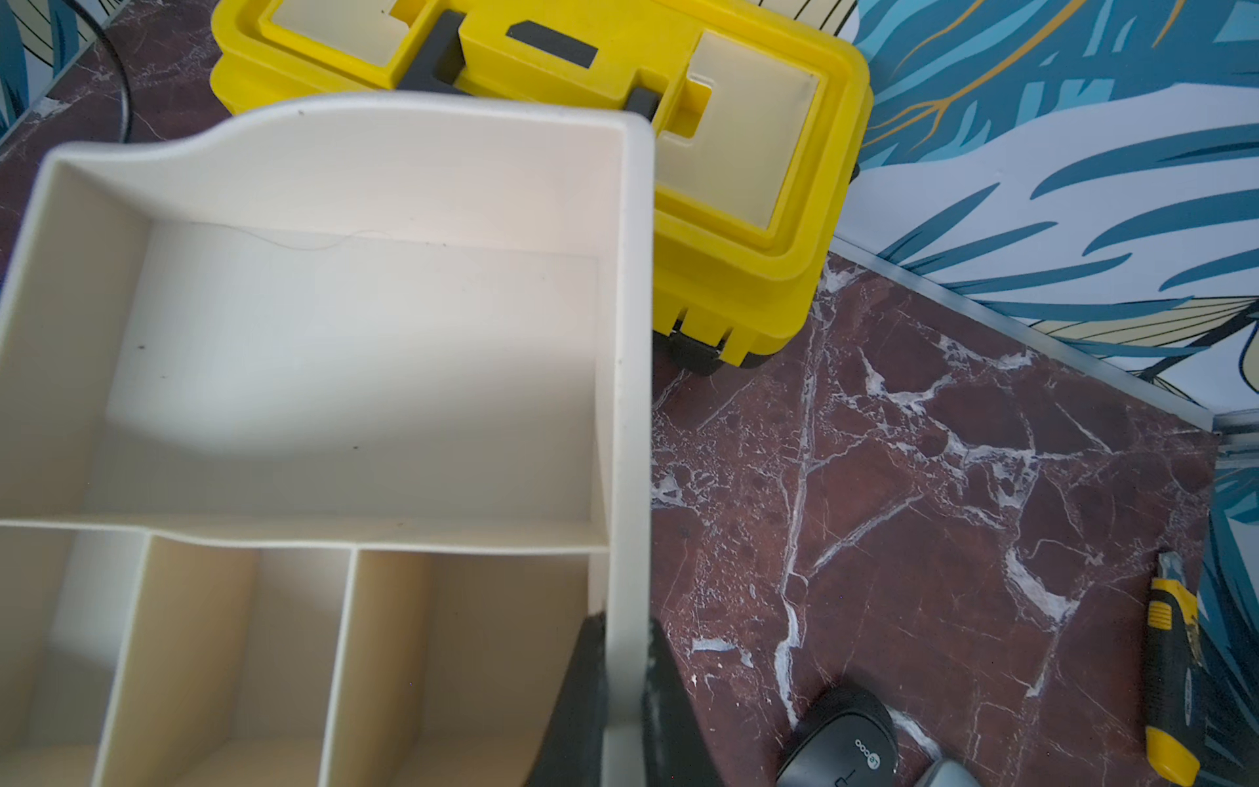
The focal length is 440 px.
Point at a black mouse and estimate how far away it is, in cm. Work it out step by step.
Position in the image: (841, 749)
Endpoints: (792, 734), (895, 734)
Apparent size = 895 - 792 = 103 px
Actual size: about 7.1 cm
Depth = focal length * actual size / apparent size = 440 * 7.1 / 103 = 30.3 cm
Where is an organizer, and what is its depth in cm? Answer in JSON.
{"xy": [325, 345], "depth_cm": 14.5}
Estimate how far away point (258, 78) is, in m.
0.24
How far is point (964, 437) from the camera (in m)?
0.39
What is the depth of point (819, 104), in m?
0.24
